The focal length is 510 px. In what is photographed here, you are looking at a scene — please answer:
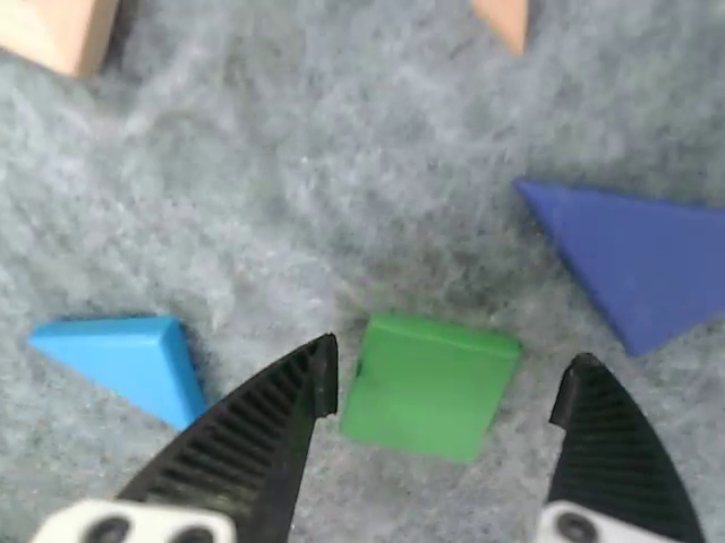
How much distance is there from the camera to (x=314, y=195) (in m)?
0.112

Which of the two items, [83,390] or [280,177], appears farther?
[83,390]

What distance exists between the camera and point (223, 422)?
0.309 feet

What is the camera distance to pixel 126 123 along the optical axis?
0.107 m

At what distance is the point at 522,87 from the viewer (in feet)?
0.332

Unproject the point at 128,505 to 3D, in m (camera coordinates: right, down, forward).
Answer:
(-0.033, 0.035, 0.074)

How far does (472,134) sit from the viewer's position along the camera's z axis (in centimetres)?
10.5

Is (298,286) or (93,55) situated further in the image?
(298,286)

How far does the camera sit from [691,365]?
0.414 ft

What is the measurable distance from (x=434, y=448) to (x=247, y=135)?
89mm

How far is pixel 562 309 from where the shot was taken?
0.121 metres

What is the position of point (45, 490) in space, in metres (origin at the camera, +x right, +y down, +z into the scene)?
(-0.093, 0.068, 0.154)

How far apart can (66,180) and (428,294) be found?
8.5 cm

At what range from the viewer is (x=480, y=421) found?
0.418 feet

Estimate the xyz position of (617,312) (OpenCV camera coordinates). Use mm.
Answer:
(56, 10, 111)

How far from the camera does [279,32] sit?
0.324 ft

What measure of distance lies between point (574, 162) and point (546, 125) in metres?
0.010

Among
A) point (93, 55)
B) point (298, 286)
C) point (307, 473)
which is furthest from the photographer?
point (307, 473)

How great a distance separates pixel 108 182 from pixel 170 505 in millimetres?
70

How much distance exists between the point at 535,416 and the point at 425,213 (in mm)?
63

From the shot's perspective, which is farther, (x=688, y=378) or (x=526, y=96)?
(x=688, y=378)

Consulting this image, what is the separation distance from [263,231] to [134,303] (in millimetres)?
38

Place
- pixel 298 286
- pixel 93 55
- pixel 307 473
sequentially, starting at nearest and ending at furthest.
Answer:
pixel 93 55
pixel 298 286
pixel 307 473
